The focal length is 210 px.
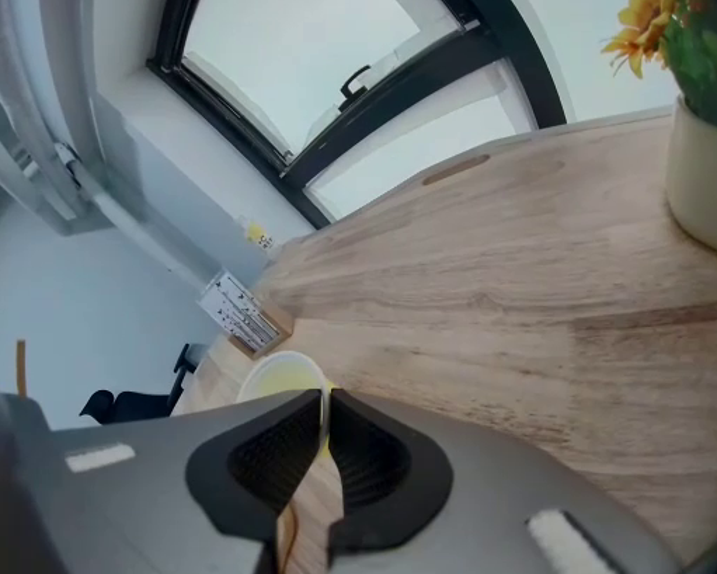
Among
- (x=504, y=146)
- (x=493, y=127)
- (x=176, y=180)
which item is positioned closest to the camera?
(x=504, y=146)

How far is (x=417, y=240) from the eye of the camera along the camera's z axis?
267mm

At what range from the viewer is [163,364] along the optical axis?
3.678 feet

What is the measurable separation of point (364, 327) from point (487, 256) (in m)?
0.14

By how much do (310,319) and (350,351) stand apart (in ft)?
0.36

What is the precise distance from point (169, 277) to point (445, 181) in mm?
1803

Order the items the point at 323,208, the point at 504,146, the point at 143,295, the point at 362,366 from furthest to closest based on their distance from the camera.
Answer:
the point at 143,295
the point at 323,208
the point at 504,146
the point at 362,366

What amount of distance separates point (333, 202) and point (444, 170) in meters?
0.66

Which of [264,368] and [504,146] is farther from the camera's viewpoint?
[504,146]

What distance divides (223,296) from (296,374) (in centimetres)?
23.9

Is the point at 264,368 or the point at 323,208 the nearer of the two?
the point at 264,368

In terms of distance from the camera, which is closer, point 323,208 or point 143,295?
point 323,208

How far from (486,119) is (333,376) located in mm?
717

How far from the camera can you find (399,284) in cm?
23.8

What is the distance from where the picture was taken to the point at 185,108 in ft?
1.72

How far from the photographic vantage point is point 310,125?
664 millimetres

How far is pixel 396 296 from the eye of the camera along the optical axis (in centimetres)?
22.7

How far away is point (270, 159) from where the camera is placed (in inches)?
29.51

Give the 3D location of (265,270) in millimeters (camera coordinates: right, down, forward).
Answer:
(-336, -62, 721)

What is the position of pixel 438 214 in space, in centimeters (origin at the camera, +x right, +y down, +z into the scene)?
(10.9, -9.7, 27.4)

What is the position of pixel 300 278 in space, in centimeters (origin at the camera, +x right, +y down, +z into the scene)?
(-12.1, -1.8, 43.3)

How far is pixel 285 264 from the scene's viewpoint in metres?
0.58

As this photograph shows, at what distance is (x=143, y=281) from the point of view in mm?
1075
